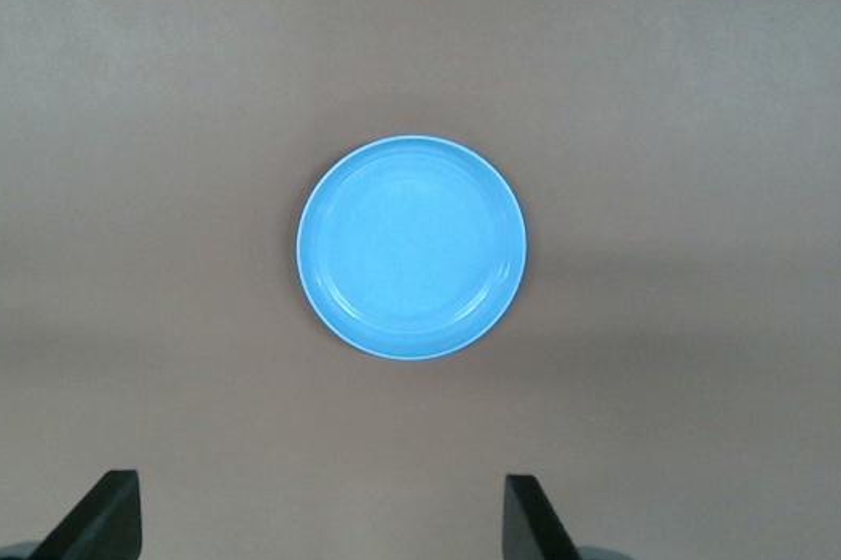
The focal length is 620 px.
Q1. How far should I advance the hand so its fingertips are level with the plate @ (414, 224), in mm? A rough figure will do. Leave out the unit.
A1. 385

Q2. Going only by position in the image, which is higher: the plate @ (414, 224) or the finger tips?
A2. the plate @ (414, 224)

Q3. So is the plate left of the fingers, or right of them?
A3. right

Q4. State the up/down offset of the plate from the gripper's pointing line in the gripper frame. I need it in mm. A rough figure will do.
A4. up 49

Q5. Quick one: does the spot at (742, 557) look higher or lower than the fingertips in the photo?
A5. lower

